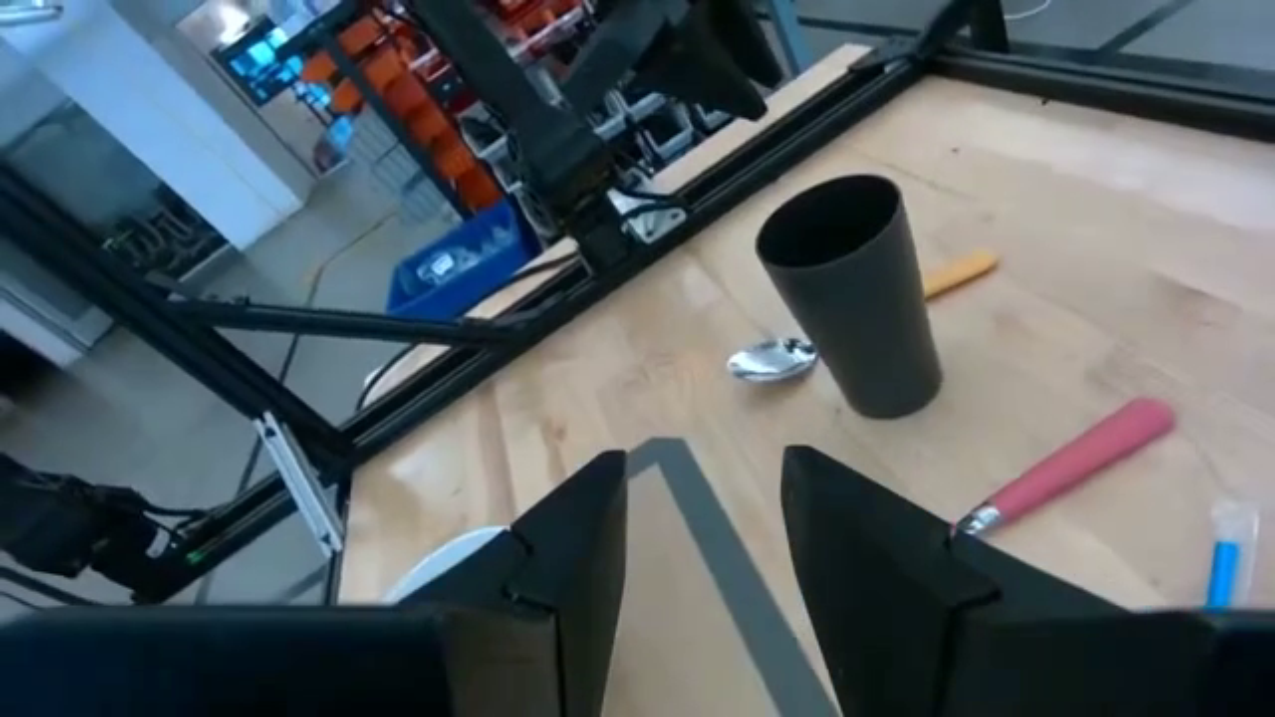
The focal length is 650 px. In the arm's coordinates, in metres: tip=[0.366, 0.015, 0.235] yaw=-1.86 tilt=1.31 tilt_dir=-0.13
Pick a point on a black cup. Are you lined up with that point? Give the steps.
Black cup: pixel (833, 239)
Going straight down, the gripper lands: below the image
Offset right in the image ≈ 0.037 m
Offset up in the image ≈ 0.252 m
Image right, in the arm's axes = (cos(yaw), sin(yaw)) = (cos(-1.86), sin(-1.86)) = (-0.285, -0.958)
Image up, in the arm's axes = (-sin(yaw), cos(yaw)) = (0.958, -0.285)
Move = offset right * image right + offset up * image up = 0.037 * (-0.285, -0.958) + 0.252 * (0.958, -0.285) = (0.231, -0.107) m
Goal = tip + move = (0.366, 0.015) + (0.231, -0.107) = (0.597, -0.092) m
Length of the move = sqrt(0.231^2 + (-0.107)^2) = 0.255 m
Lined up (within 0.02 m)? 0.255 >= 0.02, so no
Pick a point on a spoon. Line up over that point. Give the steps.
Spoon: pixel (777, 359)
Going straight down, the gripper lands: below the image
Offset right in the image ≈ -0.031 m
Offset up in the image ≈ 0.287 m
Image right, in the arm's axes = (cos(yaw), sin(yaw)) = (cos(-1.86), sin(-1.86)) = (-0.285, -0.958)
Image up, in the arm's axes = (-sin(yaw), cos(yaw)) = (0.958, -0.285)
Move = offset right * image right + offset up * image up = -0.031 * (-0.285, -0.958) + 0.287 * (0.958, -0.285) = (0.284, -0.052) m
Goal = tip + move = (0.366, 0.015) + (0.284, -0.052) = (0.650, -0.037) m
Length of the move = sqrt(0.284^2 + (-0.052)^2) = 0.289 m
Lined up before moving (within 0.02 m)? 0.289 >= 0.02, so no
